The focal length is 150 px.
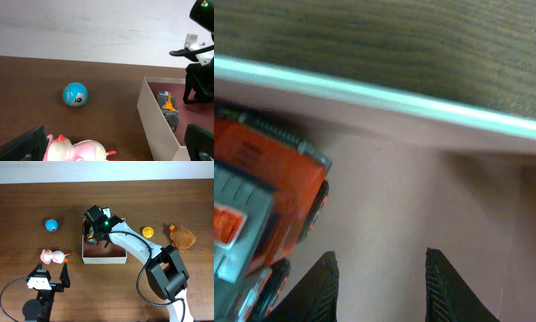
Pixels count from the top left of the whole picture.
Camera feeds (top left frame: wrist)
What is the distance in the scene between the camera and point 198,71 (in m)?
0.24

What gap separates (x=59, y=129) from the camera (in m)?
0.31

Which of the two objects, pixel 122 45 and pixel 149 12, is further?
pixel 122 45

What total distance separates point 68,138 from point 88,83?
0.21 meters

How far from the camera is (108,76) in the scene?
0.52 m

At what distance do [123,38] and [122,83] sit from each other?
20.1cm

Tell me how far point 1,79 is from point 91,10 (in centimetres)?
36.2

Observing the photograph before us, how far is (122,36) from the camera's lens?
575 millimetres

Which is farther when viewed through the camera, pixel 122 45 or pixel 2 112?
pixel 122 45

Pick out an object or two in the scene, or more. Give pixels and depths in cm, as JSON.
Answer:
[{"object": "blue ball", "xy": [75, 94], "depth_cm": 33.7}]

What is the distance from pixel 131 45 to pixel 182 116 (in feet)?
1.13

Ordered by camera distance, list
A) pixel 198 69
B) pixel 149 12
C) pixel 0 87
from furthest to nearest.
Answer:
pixel 149 12 > pixel 0 87 > pixel 198 69

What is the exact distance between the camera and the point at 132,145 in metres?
0.28

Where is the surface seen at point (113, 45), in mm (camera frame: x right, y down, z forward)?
(27, -144, 590)

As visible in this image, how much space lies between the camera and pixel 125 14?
1.749 ft

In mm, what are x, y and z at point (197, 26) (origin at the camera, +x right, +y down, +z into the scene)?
(373, -222, 567)

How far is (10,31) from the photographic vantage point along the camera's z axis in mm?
545

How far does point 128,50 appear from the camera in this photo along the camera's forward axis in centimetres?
60.5
